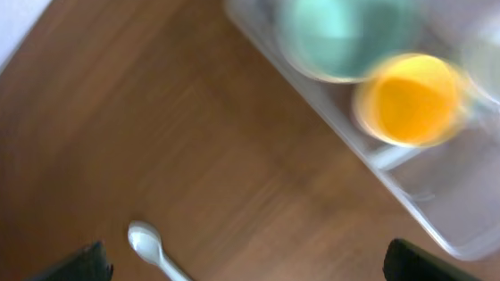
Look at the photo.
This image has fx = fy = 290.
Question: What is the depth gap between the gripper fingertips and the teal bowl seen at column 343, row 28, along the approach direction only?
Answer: approximately 0.280m

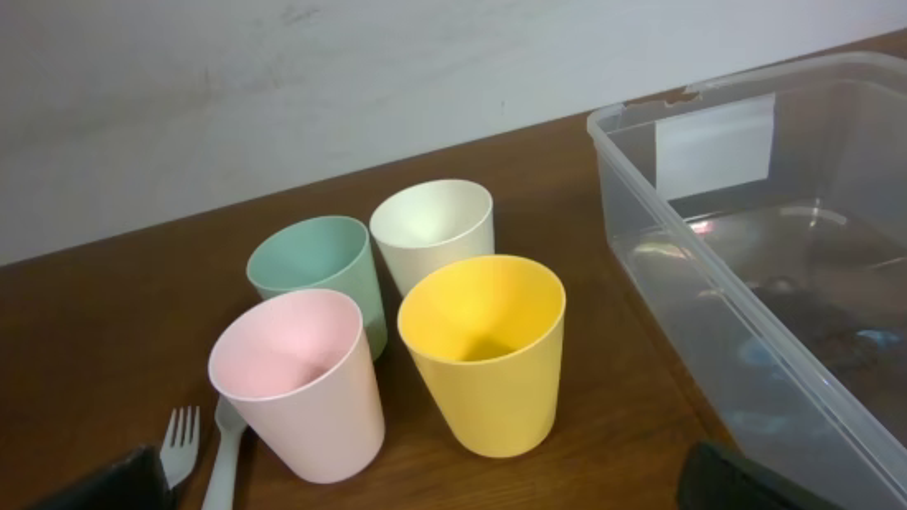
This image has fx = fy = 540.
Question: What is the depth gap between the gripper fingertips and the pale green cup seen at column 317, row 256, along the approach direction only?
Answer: approximately 0.266m

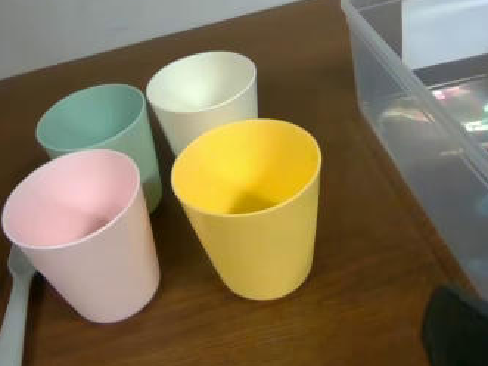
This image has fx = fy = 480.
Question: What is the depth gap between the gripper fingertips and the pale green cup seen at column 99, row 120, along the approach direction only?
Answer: approximately 0.266m

